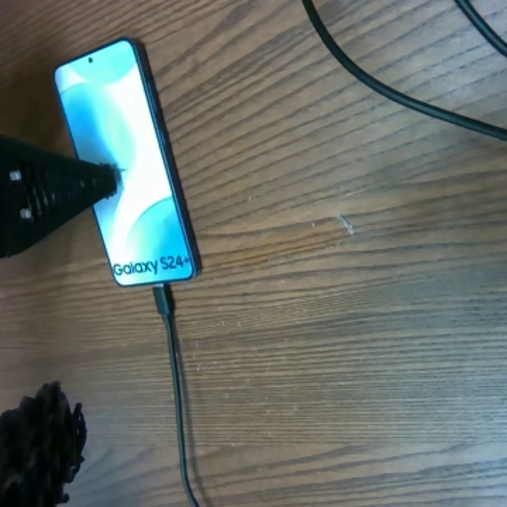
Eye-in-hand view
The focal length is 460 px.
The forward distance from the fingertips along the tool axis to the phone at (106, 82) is 238 millimeters.
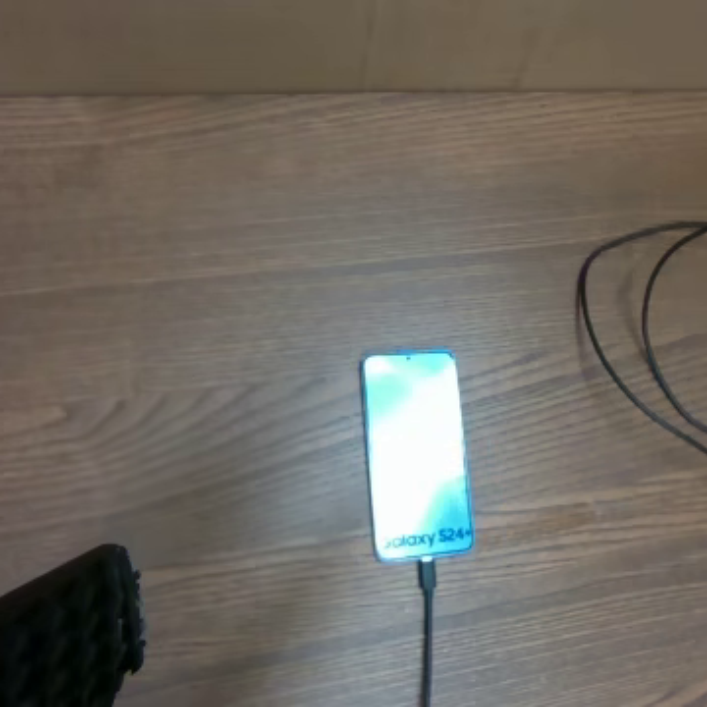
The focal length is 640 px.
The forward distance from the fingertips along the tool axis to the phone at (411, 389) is 372 millimeters.
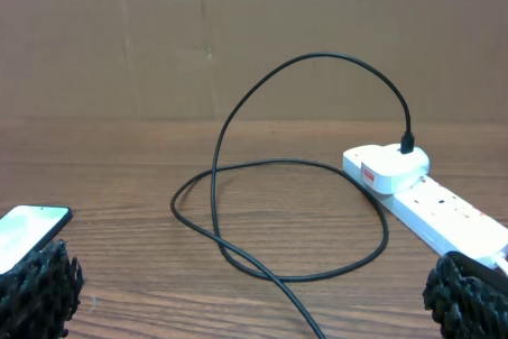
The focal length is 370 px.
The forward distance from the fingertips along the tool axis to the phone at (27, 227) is 239 millimeters.
